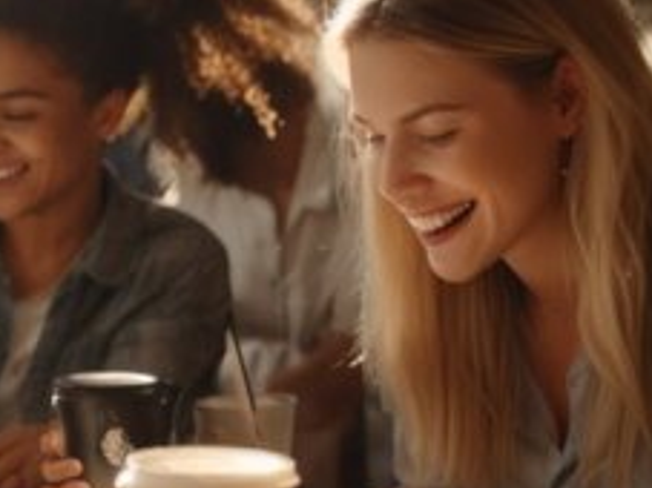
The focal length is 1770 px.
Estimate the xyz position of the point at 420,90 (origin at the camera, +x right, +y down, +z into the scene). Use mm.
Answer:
(82, -137, 1601)

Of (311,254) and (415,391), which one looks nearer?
(415,391)

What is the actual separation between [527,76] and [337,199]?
45.4 inches

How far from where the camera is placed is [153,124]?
2.64 meters

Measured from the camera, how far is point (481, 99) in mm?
1604

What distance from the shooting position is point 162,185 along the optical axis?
310 cm

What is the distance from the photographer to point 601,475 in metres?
1.62

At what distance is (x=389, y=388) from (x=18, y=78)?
25.0 inches

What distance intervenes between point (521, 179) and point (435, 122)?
0.31 ft

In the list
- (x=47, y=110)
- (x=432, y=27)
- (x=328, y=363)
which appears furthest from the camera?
(x=328, y=363)

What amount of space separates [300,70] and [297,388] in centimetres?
53

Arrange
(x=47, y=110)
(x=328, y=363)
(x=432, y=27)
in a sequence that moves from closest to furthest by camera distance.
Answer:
(x=432, y=27) → (x=47, y=110) → (x=328, y=363)

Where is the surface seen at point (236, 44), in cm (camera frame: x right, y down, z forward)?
(-13, -30, 263)

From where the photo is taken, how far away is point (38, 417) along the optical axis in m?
2.05

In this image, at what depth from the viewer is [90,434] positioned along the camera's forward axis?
1512 millimetres

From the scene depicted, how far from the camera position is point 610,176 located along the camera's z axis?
160cm

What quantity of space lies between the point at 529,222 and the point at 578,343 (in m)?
0.12

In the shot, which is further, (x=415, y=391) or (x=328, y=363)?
(x=328, y=363)

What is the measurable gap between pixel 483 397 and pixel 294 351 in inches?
44.9

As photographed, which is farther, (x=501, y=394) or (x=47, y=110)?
(x=47, y=110)

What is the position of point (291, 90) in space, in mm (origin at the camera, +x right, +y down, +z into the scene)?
(-54, -237, 2758)

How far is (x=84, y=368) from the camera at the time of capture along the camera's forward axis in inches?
81.0

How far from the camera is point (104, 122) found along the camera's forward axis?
225 cm
